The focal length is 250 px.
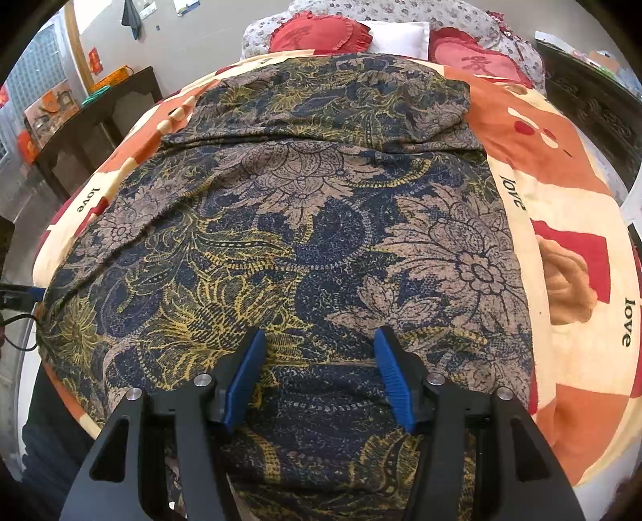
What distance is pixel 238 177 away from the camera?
20.1 cm

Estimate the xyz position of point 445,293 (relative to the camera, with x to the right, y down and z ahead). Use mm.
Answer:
(68, 14, 123)

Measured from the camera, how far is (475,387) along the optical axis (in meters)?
0.092

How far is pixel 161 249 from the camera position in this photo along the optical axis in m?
0.170

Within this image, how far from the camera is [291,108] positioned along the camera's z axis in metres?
0.271

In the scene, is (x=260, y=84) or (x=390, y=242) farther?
(x=260, y=84)

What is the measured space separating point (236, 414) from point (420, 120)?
0.293 metres

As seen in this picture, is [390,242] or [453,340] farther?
[390,242]

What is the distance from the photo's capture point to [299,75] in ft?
0.985

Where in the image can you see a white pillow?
(397, 37)

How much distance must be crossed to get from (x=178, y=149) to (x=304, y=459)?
36.2cm

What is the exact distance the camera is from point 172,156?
0.262 m

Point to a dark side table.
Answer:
(91,111)

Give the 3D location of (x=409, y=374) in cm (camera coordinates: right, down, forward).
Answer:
(3.2, 3.8, 7.9)

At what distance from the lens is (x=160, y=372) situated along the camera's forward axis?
0.099 meters

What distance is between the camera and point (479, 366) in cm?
9.7

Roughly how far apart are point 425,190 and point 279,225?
0.355 feet

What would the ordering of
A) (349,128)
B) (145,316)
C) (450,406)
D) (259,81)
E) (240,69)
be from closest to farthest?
1. (450,406)
2. (145,316)
3. (349,128)
4. (259,81)
5. (240,69)

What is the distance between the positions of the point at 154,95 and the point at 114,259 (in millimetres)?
1988
